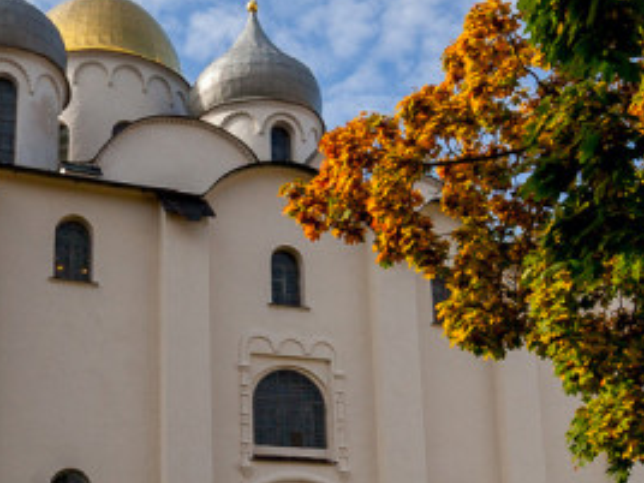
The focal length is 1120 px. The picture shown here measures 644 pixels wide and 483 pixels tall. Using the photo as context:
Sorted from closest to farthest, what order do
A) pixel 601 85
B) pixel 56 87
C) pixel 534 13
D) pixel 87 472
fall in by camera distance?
pixel 534 13 → pixel 601 85 → pixel 87 472 → pixel 56 87

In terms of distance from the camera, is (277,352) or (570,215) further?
(277,352)

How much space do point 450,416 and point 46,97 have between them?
11.4 meters

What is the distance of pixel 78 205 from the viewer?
21.6 meters

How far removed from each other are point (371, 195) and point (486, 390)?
43.1 ft

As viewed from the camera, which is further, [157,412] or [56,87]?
[56,87]

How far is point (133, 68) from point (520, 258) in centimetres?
2054

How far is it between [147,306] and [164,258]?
0.95m

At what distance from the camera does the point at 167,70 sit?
31.1 meters

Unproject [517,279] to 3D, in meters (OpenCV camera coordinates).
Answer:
(2.24, 0.44, 12.67)

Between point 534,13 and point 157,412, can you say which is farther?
point 157,412

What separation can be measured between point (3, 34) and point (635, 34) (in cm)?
2029

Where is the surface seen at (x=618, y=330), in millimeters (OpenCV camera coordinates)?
(3135, 937, 11570)

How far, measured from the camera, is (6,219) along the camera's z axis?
20975 millimetres

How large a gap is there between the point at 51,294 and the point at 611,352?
12251 millimetres

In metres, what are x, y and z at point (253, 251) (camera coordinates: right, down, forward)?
(-1.34, 0.20, 22.58)

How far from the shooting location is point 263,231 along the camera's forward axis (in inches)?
899

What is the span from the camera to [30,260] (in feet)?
68.7

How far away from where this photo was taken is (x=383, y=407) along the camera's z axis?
22.1 m

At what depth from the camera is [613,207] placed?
8608mm

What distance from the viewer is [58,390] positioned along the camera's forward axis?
66.3 feet

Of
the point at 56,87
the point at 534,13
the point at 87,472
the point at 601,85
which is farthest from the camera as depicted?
the point at 56,87

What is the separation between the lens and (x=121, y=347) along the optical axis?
2092 cm
